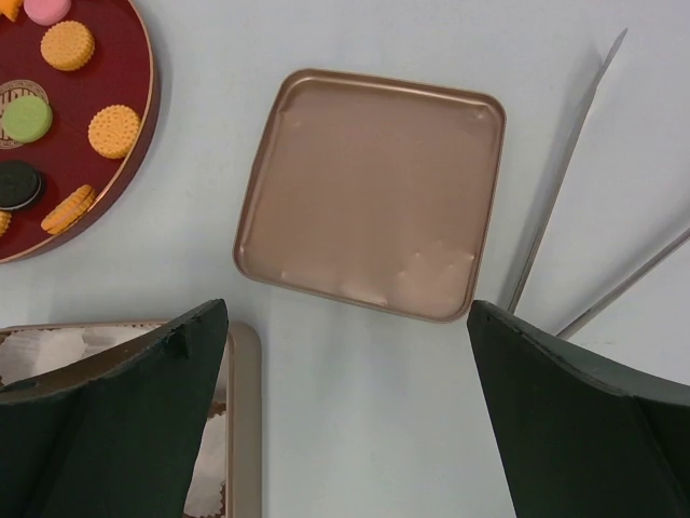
extra camera distance the lid at (372,193) compared to the spot at pixel (637,498) (inches)	10.4
extra camera distance the spot at pixel (124,104) compared to the spot at pixel (114,330) (inches)	2.9
extra camera distance the spot at pixel (321,64) compared to the spot at pixel (645,311) (inches)	2.8
